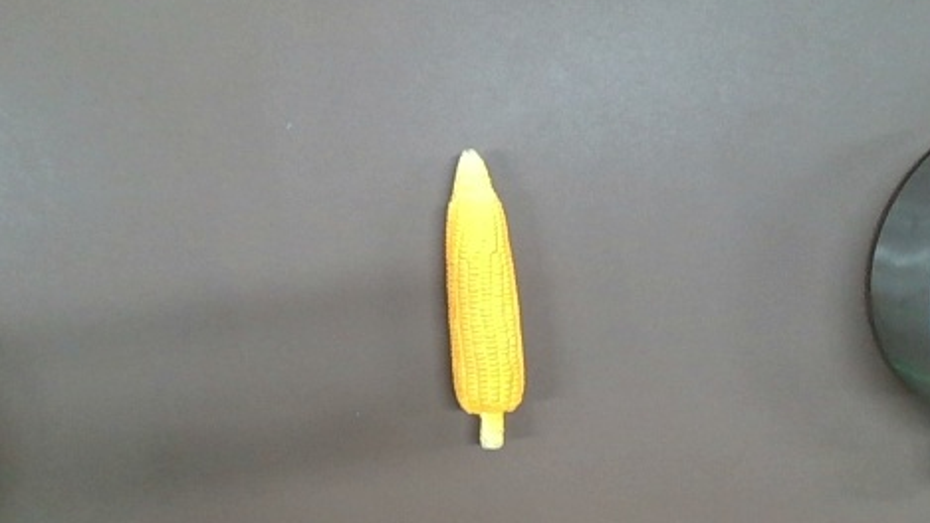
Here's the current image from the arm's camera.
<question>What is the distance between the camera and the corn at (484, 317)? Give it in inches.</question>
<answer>Roughly 20.3in.</answer>
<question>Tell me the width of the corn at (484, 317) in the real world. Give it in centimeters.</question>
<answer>Roughly 4.5cm.</answer>
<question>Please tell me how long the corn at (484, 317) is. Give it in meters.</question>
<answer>Roughly 0.209m.</answer>
